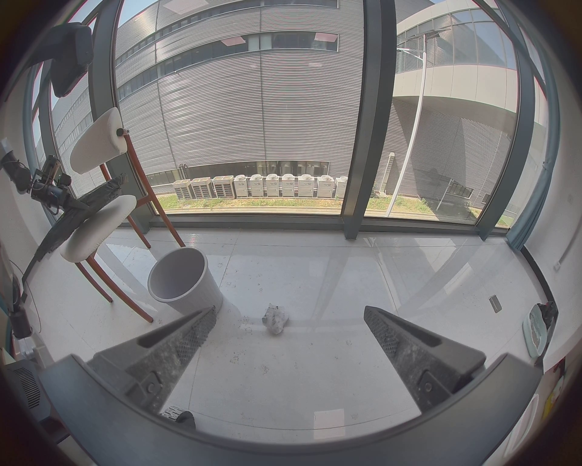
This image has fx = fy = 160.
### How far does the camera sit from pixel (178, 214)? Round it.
It's 102cm away.

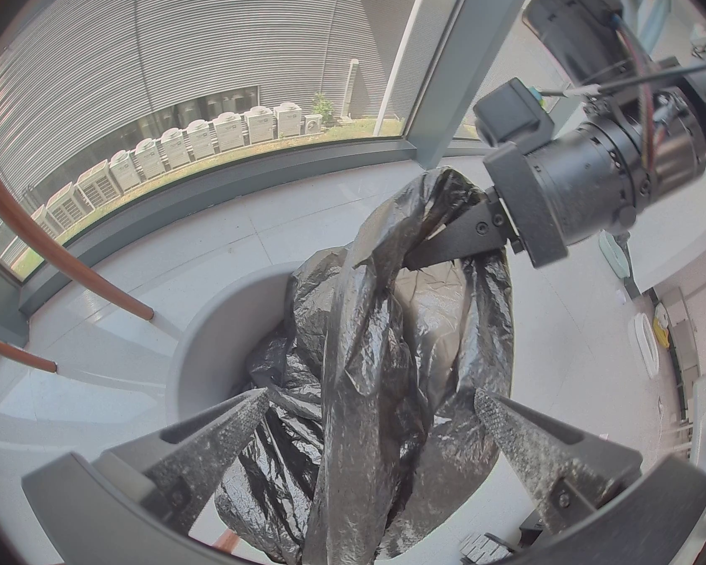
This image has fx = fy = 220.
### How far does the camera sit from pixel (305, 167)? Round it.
It's 57cm away.

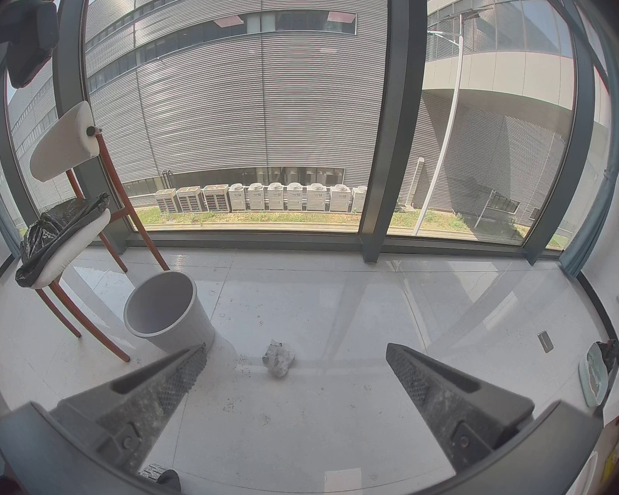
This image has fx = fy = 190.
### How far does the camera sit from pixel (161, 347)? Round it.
It's 39cm away.

